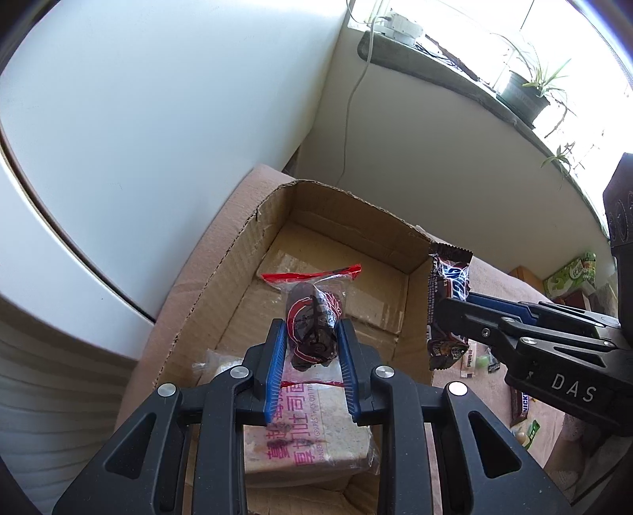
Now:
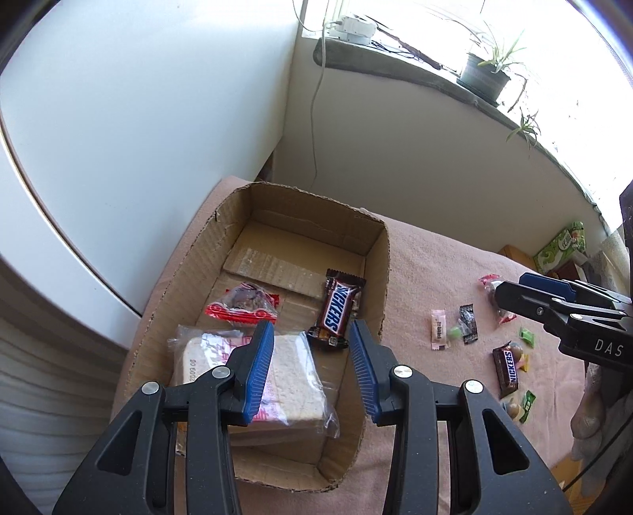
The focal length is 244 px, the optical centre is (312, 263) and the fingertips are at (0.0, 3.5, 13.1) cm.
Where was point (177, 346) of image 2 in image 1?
[205, 372]
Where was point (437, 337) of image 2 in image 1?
[467, 365]
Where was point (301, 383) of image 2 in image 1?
[347, 420]
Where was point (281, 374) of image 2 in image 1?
[327, 410]
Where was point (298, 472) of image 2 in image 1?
[330, 502]
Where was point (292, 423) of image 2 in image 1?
[337, 463]
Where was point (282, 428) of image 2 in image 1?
[330, 468]
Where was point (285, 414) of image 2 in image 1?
[330, 455]
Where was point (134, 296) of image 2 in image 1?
[147, 302]
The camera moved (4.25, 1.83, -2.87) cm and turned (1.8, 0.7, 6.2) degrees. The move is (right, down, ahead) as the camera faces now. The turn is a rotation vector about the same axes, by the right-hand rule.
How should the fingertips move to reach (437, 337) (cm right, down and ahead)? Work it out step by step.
Match in image 1: (467, 365)
Lens distortion: too large to triangulate
Depth ≈ 24.9 cm
Right of the camera ≈ 14.7 cm
Down from the camera ≈ 8.7 cm
From the fingertips = (right, down, depth) - fingertips = (14.7, 8.7, 24.9) - (0.0, 3.5, 13.1) = (14.7, 5.2, 11.8) cm
Between the fingers? no
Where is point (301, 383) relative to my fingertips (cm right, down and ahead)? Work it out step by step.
Match in image 1: (347, 420)
Lens distortion: too large to triangulate
Depth ≈ 16.6 cm
Right of the camera ≈ -0.8 cm
Down from the camera ≈ 8.9 cm
From the fingertips = (right, down, depth) - fingertips = (-0.8, 8.9, 16.6) - (0.0, 3.5, 13.1) = (-0.8, 5.4, 3.5) cm
Between the fingers? no
